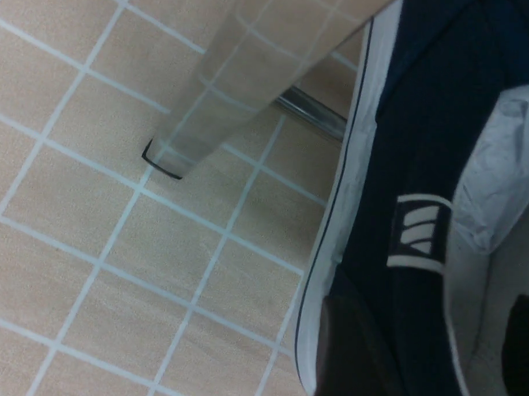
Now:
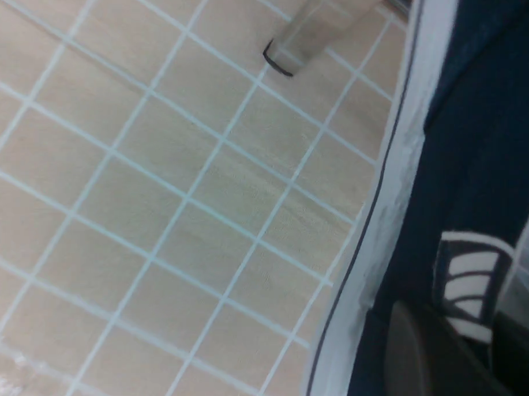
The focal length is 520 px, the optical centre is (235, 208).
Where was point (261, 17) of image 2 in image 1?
[136, 112]
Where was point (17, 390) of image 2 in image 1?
out of view
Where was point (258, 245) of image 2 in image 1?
[155, 392]
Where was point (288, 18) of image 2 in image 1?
[167, 111]
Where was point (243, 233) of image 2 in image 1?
[135, 379]
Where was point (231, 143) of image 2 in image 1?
[111, 268]
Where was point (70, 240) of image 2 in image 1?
out of view
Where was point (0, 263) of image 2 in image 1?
out of view
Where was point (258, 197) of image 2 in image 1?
[152, 330]
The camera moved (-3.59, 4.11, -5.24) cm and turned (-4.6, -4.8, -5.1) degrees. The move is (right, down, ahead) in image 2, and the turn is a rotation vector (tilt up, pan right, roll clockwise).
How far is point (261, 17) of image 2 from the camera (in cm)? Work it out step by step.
Match in image 1: (136, 112)
Lens distortion: small
Without the rotation = (136, 112) rotated by (4.6, 4.8, 5.1) degrees = (190, 63)
Shift in x = 190 − 261 = -71 px
Pixels from centre = 190 − 235 = -45 px
Depth = (focal length × move right − pixels from centre × move ahead) / shift = (520 × (-3.59) − (-45) × (-5.24)) / (-71) = (-1866.8 − 235.8) / (-71) = -2102.6 / (-71) = 29.6 cm
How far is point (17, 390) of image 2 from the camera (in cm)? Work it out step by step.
Match in image 1: out of view, so can't triangulate
Depth by eye ≈ 27.2 cm
